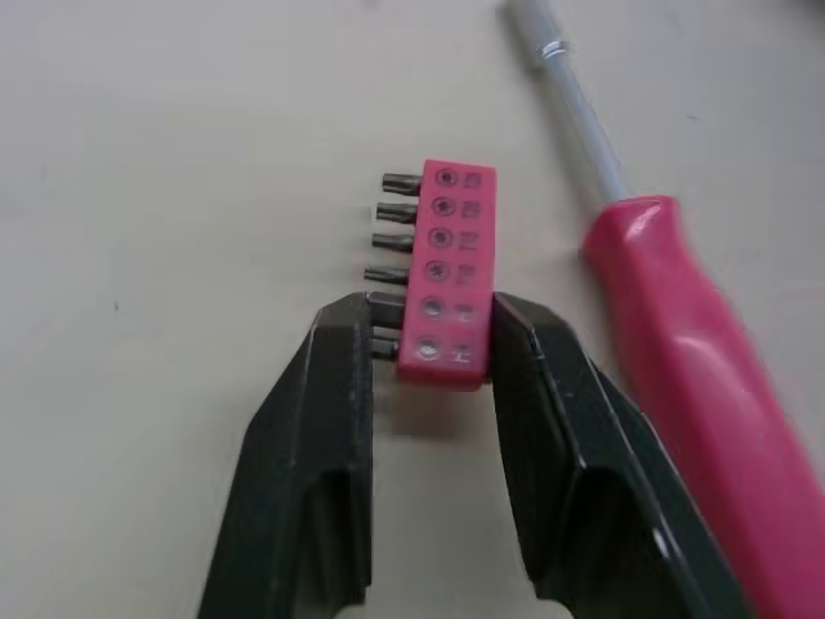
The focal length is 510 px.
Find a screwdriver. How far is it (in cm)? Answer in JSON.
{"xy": [689, 360], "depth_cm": 9.8}
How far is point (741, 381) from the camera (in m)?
0.095
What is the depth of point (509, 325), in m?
0.080
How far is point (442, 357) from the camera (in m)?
0.088
